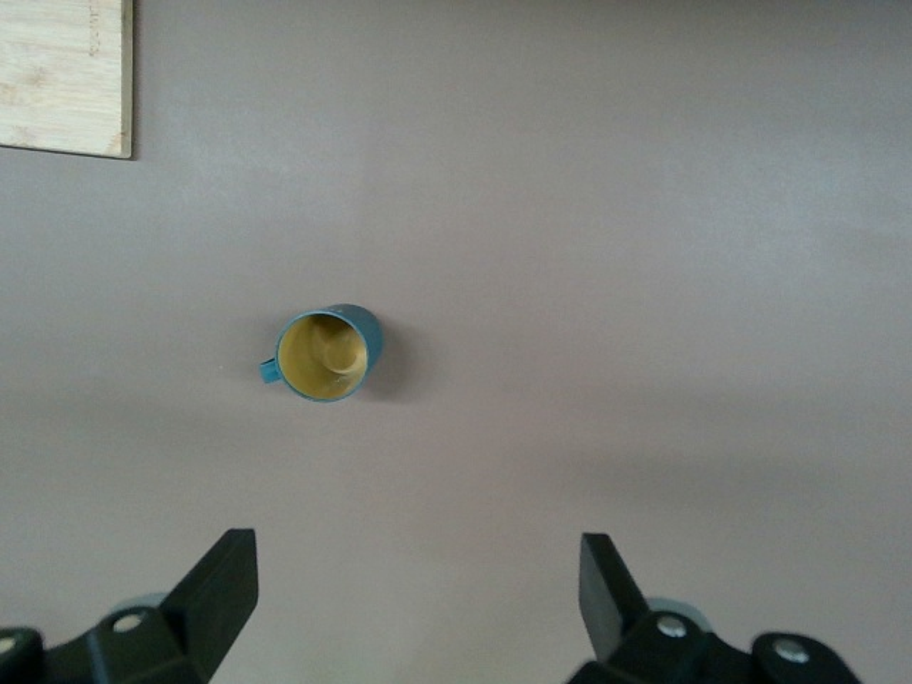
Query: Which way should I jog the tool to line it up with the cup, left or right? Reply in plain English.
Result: left
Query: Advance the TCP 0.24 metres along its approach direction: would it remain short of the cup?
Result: yes
